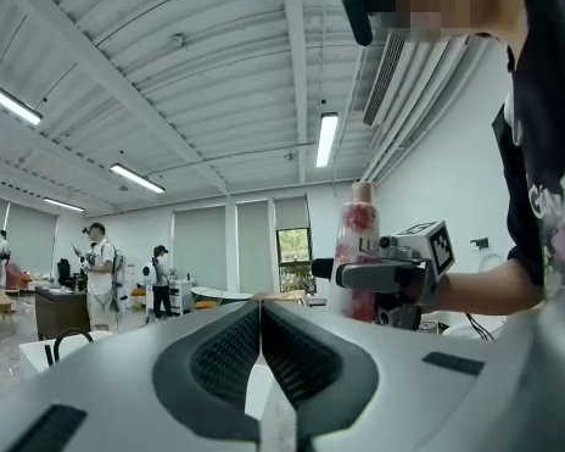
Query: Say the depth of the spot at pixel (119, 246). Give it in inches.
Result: Approx. 163.8 inches.
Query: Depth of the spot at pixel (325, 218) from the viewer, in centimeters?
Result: Approx. 409.7 centimeters.
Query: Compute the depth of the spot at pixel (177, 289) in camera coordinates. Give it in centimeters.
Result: Approx. 349.8 centimeters.
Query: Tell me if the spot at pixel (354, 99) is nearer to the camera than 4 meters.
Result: Yes.
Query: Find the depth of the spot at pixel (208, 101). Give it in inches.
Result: Approx. 69.5 inches.
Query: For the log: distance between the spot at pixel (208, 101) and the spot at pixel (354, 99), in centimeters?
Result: Approx. 182.1 centimeters.
